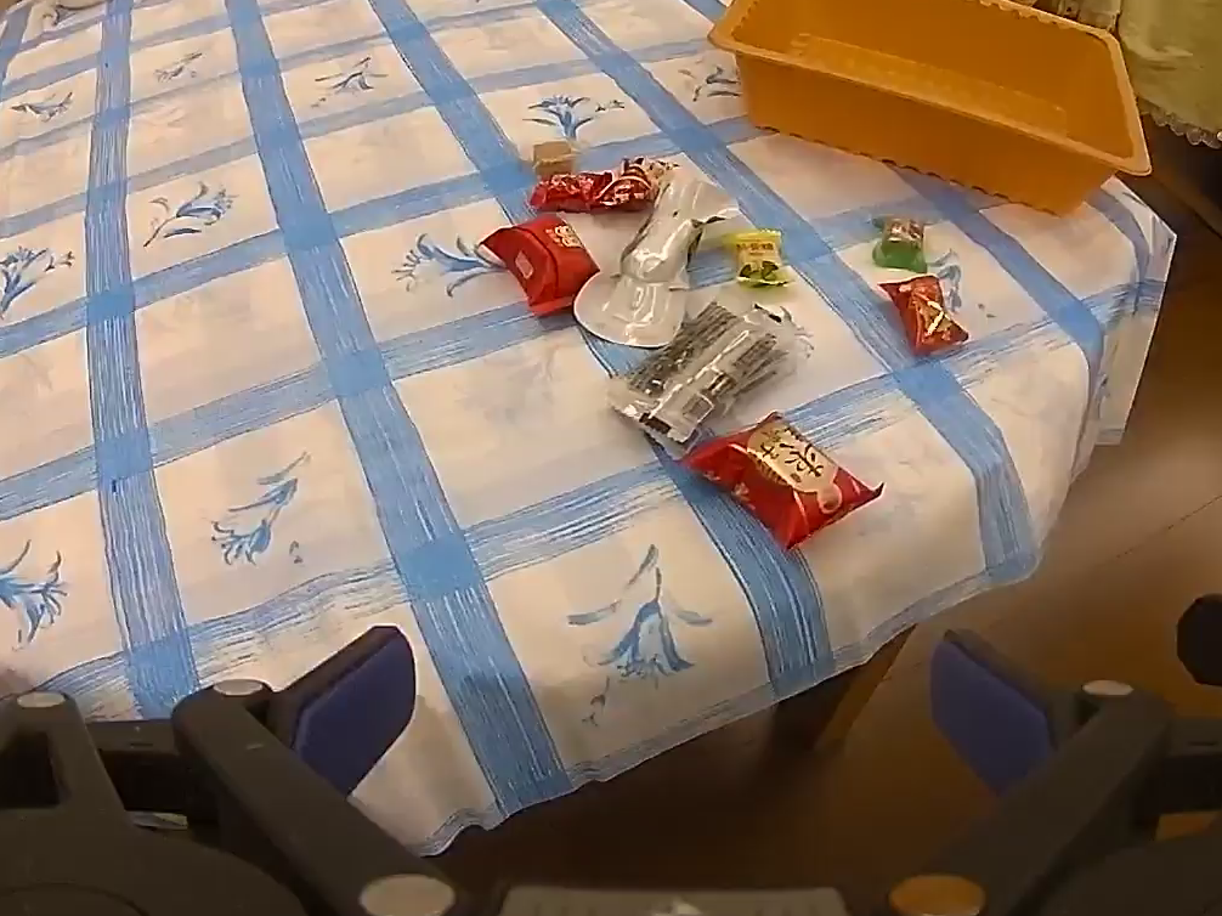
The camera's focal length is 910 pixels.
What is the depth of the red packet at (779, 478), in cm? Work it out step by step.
Actual span ≈ 3.6 cm
Opposite edges: (751, 512), (810, 442)
Apparent span = sqrt((810 - 751)^2 + (512 - 442)^2) = 92 px
Depth = focal length * actual span / apparent span = 910 * 3.6 / 92 = 35.6 cm
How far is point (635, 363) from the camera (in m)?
0.414
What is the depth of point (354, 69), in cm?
58.3
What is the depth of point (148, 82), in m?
0.571
